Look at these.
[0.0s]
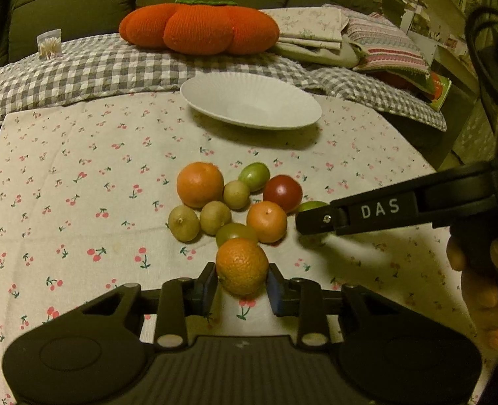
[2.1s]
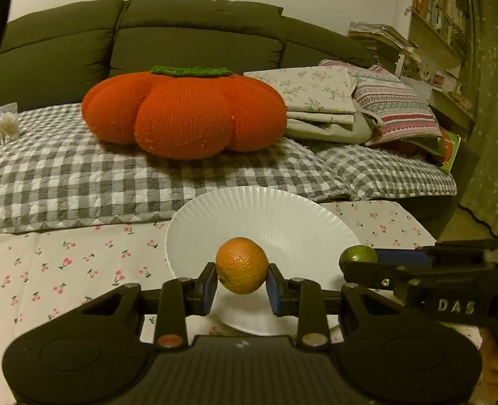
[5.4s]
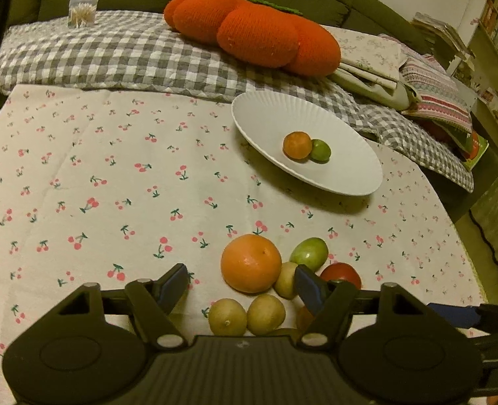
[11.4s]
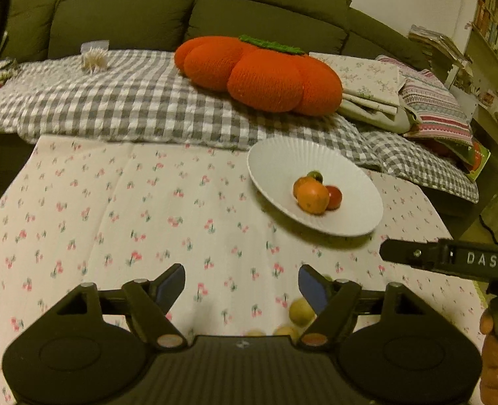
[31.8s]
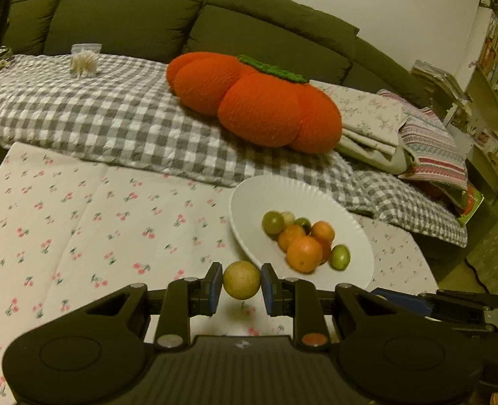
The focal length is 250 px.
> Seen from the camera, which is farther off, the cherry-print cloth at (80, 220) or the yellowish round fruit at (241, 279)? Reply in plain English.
The cherry-print cloth is the more distant one.
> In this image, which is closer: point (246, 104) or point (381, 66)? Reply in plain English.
Point (246, 104) is in front.
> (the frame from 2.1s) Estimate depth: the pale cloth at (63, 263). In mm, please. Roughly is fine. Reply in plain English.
212 millimetres from the camera.
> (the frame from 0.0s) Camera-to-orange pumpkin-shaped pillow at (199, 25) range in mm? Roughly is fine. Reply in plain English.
I'd say 349 millimetres.
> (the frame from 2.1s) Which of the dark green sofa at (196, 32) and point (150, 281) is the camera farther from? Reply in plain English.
That's the dark green sofa at (196, 32).
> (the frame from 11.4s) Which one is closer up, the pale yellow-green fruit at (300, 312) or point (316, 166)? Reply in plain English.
The pale yellow-green fruit at (300, 312) is nearer.
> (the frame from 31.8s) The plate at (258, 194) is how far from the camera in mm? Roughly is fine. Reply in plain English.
Somewhere near 344 millimetres.
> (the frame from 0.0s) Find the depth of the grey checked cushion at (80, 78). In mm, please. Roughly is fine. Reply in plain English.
326 millimetres or so.
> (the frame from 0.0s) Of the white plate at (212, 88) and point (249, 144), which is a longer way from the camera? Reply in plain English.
The white plate at (212, 88) is farther.
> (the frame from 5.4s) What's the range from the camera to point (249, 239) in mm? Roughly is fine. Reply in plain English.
The camera is 168 millimetres from point (249, 239).
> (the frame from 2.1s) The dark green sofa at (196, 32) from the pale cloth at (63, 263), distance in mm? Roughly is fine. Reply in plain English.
About 772 millimetres, straight-line.
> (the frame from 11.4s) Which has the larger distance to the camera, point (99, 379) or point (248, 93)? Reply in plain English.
The farther one is point (248, 93).
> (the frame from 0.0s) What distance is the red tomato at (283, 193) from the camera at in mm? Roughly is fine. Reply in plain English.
It's about 223 millimetres away.
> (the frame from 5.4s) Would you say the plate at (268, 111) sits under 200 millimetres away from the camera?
nope
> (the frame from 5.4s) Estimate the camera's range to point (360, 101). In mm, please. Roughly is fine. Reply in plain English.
The camera is 582 millimetres from point (360, 101).
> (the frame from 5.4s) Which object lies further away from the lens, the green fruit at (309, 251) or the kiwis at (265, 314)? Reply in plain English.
Probably the green fruit.
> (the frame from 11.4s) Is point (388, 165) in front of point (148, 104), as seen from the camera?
nope
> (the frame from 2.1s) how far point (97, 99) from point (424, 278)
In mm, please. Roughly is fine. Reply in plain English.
It comes to 395 millimetres.
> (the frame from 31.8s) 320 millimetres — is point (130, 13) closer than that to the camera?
nope
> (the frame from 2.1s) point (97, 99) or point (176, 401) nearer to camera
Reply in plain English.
The nearer one is point (176, 401).
